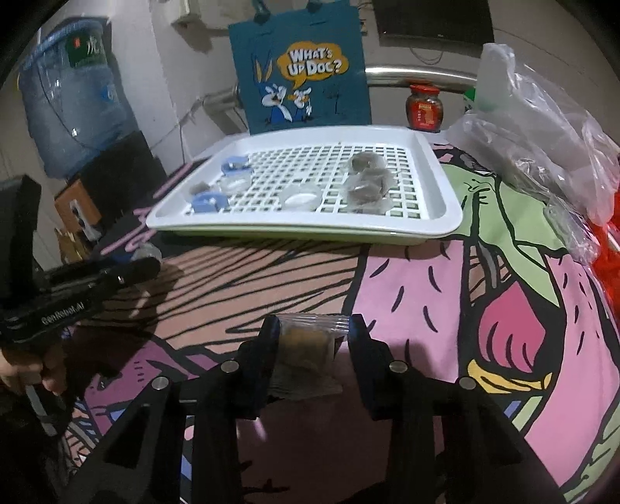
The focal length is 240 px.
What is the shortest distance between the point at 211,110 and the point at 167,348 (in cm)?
63.2

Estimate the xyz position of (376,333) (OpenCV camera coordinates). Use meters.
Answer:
(0.040, 0.045, 0.138)

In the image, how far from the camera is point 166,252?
9.14 inches

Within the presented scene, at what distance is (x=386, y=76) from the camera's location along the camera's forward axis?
0.390 metres

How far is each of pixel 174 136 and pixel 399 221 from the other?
23.32 inches

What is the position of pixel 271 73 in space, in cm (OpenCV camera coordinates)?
(-8.2, -38.2, 37.1)

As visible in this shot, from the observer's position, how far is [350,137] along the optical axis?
0.332 m

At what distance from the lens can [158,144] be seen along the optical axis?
0.492m

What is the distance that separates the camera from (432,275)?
0.160 m

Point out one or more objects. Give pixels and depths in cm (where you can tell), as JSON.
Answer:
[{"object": "wall-mounted dark screen", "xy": [433, 19]}, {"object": "red-labelled jar", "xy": [424, 108], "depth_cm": 36.9}, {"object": "blue water jug", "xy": [73, 108]}]

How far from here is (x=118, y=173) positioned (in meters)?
0.379

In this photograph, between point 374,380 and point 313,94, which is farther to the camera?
point 313,94

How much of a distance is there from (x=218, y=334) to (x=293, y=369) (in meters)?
0.068

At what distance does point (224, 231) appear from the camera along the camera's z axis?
0.617ft

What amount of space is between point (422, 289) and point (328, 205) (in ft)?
0.382

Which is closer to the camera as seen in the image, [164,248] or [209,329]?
[209,329]

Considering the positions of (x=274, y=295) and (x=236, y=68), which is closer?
(x=274, y=295)

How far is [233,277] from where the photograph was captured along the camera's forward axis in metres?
0.190
